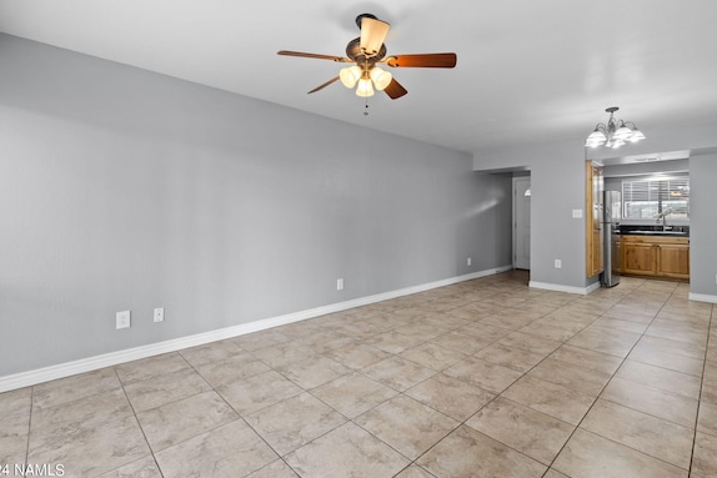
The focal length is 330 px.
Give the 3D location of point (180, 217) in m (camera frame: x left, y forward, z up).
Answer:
(1.62, 3.07, 0.20)

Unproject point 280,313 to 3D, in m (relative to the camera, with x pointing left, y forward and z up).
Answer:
(0.87, 3.78, -0.83)

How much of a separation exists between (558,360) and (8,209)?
14.2 feet

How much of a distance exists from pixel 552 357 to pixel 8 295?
418 cm

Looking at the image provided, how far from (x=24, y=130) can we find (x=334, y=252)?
2.93 m

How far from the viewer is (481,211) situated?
6.62m

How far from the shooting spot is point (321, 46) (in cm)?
241

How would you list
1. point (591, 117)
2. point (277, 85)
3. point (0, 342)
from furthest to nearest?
point (591, 117), point (277, 85), point (0, 342)

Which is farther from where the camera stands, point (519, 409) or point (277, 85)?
point (277, 85)

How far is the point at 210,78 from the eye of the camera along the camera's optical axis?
299 cm

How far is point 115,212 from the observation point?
275 centimetres

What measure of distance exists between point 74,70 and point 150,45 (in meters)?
0.66

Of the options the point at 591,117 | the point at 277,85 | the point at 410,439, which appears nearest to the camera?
the point at 410,439

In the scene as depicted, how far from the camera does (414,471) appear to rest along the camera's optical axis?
162 cm

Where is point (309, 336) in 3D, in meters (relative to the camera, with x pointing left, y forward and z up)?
(0.50, 3.44, -0.98)

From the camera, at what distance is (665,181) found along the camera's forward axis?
6.77 metres

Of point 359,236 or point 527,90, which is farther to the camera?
point 359,236

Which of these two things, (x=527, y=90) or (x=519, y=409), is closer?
(x=519, y=409)

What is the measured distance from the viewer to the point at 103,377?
2582mm

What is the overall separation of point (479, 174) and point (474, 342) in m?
4.19

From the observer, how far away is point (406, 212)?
5150 mm

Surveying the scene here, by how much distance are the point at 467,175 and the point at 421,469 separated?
18.0 ft

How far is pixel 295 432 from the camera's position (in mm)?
1923
